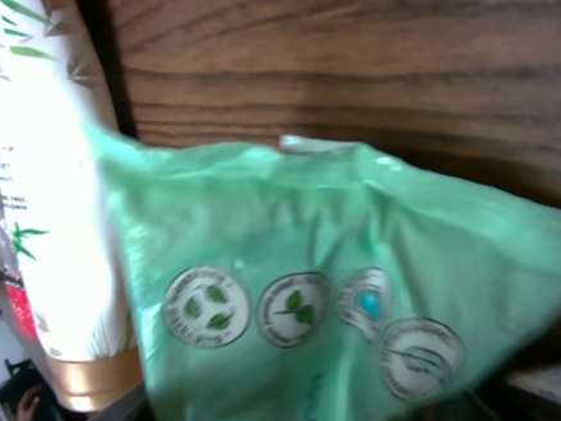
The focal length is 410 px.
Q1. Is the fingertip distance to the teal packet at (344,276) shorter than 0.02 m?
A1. No.

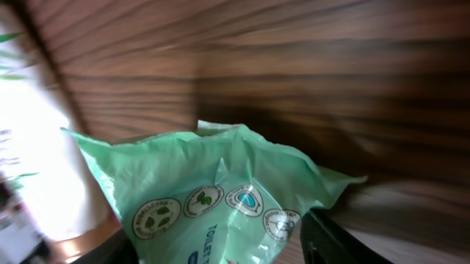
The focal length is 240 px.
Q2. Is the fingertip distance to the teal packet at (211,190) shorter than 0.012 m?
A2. No.

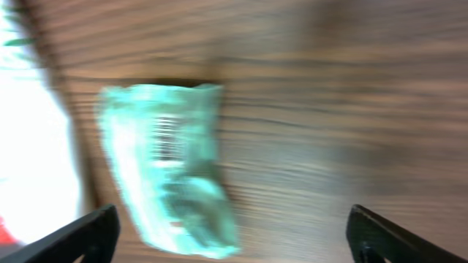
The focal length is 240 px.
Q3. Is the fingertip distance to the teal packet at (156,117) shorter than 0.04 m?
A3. No.

